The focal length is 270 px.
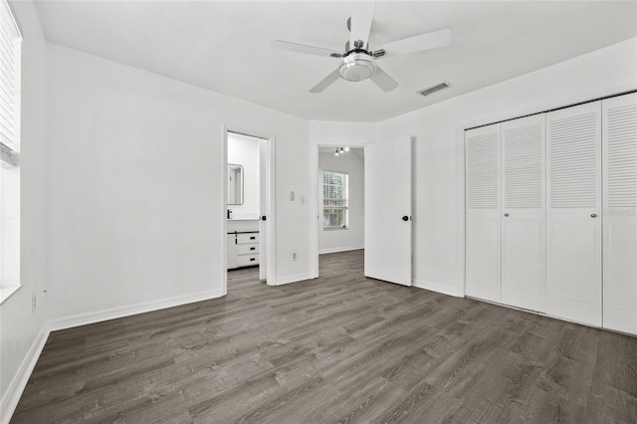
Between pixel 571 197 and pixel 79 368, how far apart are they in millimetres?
4337

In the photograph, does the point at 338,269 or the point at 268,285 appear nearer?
the point at 268,285

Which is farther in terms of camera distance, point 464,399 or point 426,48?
point 426,48

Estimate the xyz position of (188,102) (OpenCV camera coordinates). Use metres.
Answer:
(-1.50, -1.27, 3.13)

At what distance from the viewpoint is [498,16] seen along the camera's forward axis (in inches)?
79.5

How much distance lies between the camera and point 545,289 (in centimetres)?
279

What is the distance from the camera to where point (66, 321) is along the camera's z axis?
2445 millimetres

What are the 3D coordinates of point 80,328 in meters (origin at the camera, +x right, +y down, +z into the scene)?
(-2.14, 1.05, 2.43)

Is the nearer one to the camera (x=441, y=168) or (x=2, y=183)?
(x=2, y=183)

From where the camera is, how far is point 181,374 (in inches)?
69.9

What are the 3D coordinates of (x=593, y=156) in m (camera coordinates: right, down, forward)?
(2.56, -0.51, 2.53)

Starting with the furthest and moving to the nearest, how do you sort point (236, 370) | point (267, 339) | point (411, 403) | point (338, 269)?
point (338, 269), point (267, 339), point (236, 370), point (411, 403)

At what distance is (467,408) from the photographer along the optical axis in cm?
148

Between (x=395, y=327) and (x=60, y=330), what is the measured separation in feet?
9.76

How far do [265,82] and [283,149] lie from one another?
44.0 inches

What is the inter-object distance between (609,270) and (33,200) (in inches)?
190

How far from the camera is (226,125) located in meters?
3.44

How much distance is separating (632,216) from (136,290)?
4672 mm

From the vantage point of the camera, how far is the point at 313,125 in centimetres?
435

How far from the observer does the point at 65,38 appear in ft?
7.66

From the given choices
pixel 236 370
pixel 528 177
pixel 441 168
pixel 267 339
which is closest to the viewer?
pixel 236 370

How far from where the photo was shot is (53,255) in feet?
7.89

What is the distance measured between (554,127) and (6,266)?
458 cm
